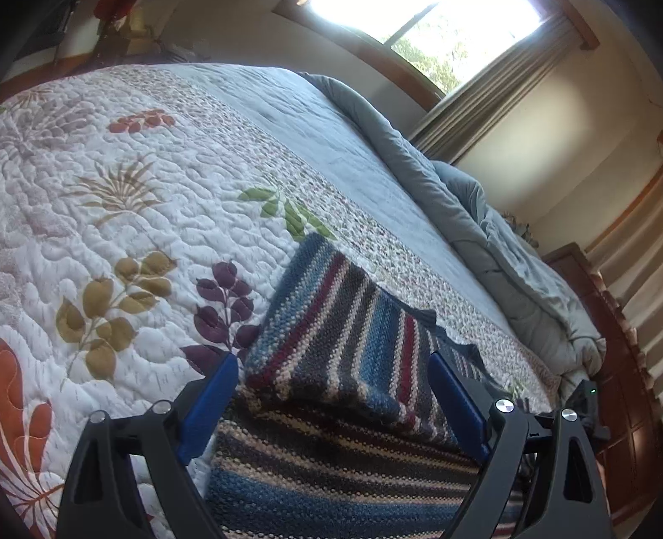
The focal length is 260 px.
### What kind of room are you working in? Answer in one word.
Bedroom

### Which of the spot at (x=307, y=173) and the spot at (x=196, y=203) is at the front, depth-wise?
Going with the spot at (x=196, y=203).

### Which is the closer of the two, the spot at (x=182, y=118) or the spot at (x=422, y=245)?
Closer: the spot at (x=182, y=118)

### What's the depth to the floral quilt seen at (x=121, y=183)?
About 6.2in from the camera.

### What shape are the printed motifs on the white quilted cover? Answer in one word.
Leaves

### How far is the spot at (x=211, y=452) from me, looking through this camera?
Looks like 3.9in.

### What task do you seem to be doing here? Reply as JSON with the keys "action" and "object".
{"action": "folding", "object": "striped knit garment"}

